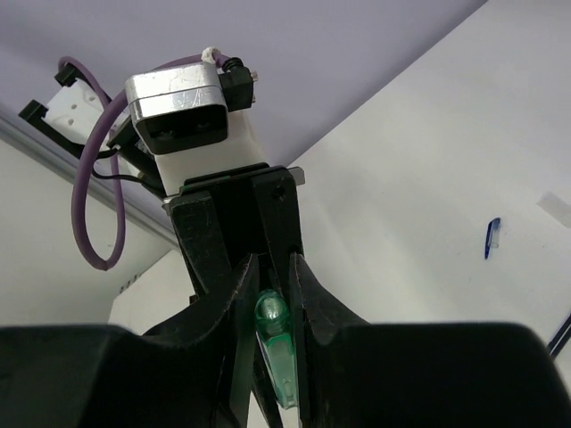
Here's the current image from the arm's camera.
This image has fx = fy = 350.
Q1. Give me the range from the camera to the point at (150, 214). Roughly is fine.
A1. I'd estimate 757 millimetres.

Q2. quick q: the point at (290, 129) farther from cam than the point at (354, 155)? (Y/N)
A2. Y

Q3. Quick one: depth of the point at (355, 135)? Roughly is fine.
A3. Maybe 684 millimetres.

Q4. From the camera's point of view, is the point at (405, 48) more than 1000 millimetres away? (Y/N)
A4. N

